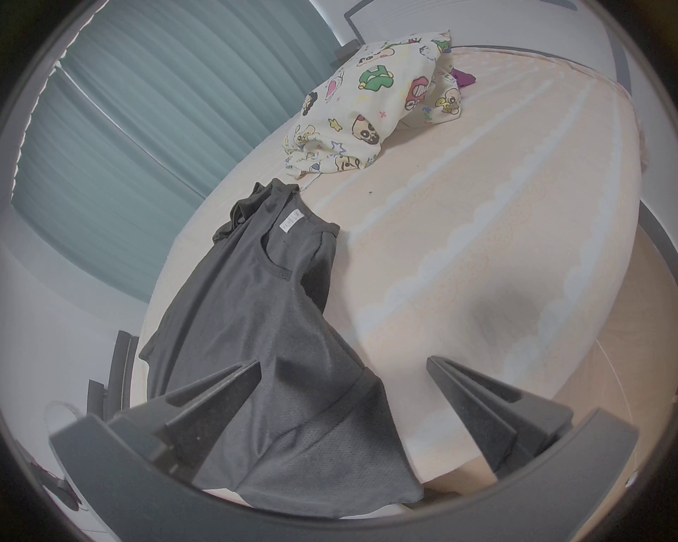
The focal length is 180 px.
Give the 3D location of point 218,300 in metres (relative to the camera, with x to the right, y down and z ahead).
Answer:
(-0.171, 0.042, 0.231)

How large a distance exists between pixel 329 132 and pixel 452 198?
0.642 feet

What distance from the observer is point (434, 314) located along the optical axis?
0.328 feet

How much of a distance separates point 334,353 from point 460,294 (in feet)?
0.274

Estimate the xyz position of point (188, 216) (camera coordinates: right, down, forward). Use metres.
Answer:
(-1.365, -0.499, 1.339)

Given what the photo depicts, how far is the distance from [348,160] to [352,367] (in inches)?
8.97

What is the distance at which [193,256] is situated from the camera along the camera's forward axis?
17.59 inches

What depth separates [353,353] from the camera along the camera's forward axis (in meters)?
0.107

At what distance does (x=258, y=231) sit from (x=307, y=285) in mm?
169

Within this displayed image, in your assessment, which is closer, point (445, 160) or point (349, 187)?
point (445, 160)

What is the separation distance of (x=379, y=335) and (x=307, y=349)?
47mm

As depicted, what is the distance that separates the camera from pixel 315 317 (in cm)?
11.7

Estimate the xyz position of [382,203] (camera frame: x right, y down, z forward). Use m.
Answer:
(0.042, -0.065, 0.167)

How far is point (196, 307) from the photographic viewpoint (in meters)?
0.261

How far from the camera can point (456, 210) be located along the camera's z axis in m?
0.122

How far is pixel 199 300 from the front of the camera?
0.265 m

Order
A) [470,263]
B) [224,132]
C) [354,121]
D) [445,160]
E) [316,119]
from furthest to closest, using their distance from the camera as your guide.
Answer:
[224,132] → [316,119] → [354,121] → [445,160] → [470,263]

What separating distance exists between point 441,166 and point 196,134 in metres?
1.699

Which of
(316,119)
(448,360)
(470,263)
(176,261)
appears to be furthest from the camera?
(176,261)

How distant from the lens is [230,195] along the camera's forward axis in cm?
55.3

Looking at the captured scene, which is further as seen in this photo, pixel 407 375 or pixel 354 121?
pixel 354 121

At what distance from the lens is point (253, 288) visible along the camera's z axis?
197 millimetres

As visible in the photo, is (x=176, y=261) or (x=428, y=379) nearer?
(x=428, y=379)
